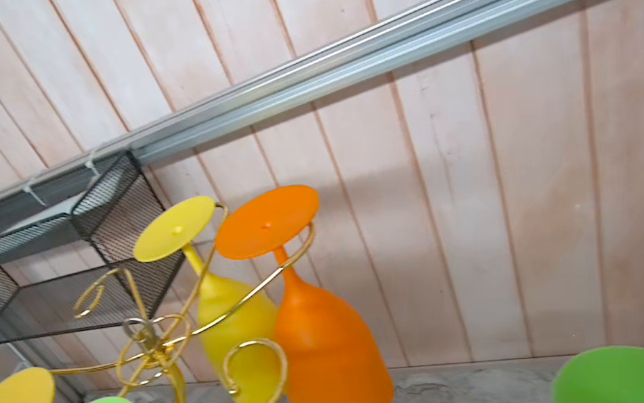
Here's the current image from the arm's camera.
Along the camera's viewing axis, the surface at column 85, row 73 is 48.6 cm out.
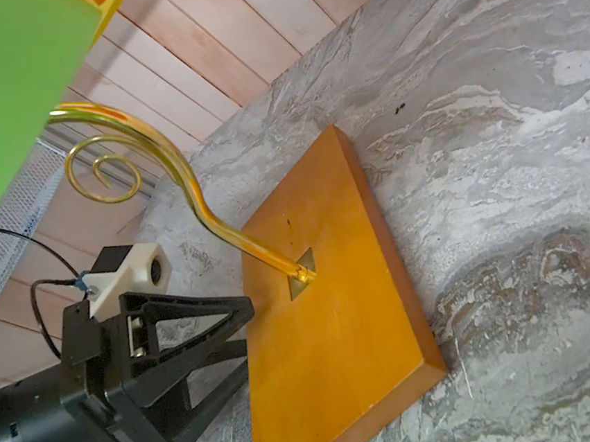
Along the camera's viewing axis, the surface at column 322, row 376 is 25.0 cm out.
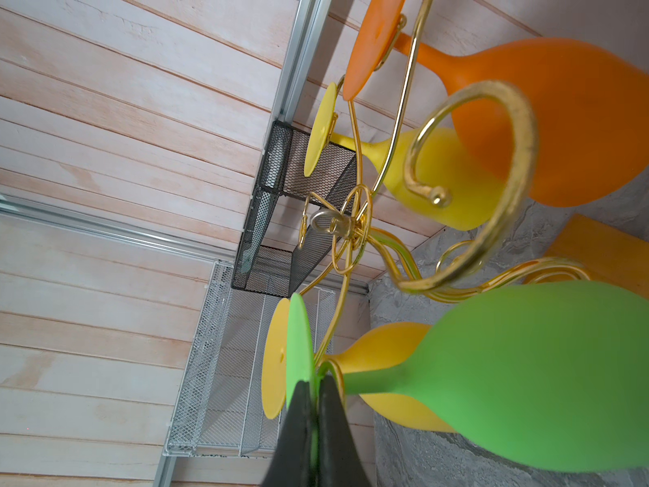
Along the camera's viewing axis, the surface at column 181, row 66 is 36.0 cm out.
